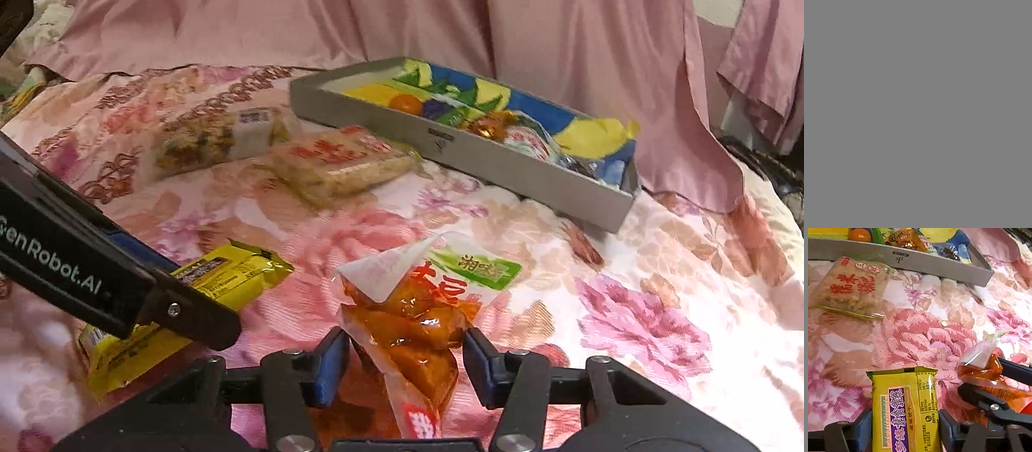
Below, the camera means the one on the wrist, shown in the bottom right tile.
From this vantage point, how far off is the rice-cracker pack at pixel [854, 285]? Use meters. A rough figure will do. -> Approximately 0.22 meters.
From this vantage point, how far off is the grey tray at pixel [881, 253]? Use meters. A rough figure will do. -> Approximately 0.28 meters.
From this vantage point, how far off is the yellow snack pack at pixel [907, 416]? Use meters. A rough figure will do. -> Approximately 0.14 meters.
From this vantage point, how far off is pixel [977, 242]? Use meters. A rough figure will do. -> Approximately 0.49 meters.
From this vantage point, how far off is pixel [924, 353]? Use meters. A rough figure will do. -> Approximately 0.23 meters.
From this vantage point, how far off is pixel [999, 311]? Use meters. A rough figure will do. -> Approximately 0.36 meters.
